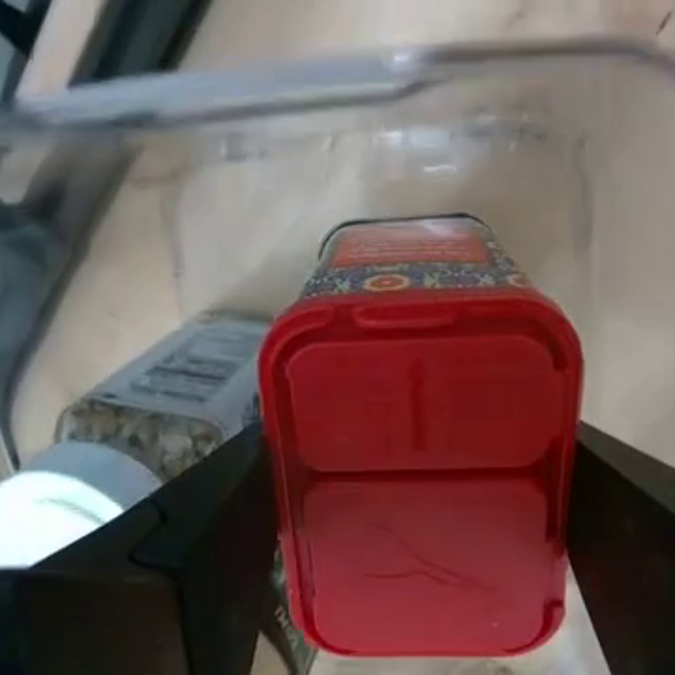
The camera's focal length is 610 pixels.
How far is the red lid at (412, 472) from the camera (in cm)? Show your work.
Real span ≈ 4.3 cm
Endpoints: (276, 472), (567, 472)
Span in pixels = 567 − 276 = 291 px
Depth = focal length × real span ÷ span in pixels = 610 × 4.3 ÷ 291 = 9.0 cm
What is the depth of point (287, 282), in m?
0.21
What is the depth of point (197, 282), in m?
0.22
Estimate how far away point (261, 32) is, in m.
0.19
